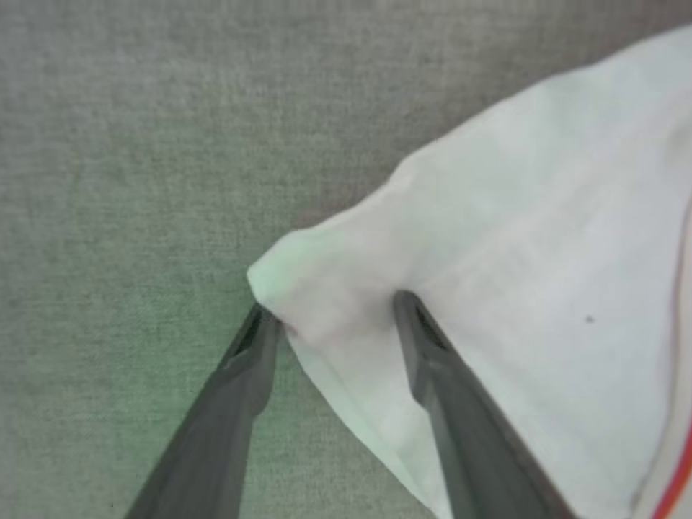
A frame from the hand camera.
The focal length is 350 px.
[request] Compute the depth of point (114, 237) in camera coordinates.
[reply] The depth is 8.5 centimeters.
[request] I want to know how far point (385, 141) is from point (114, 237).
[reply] 6.9 centimeters
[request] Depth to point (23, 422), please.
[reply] Roughly 9.8 centimeters.
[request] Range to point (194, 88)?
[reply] Close to 7.7 centimeters.
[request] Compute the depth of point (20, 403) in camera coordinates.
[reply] I'd estimate 9.6 centimeters.
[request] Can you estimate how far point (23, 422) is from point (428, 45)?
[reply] Estimated: 14.7 centimeters.
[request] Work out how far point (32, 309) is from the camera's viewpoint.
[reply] It's 8.9 centimeters away.
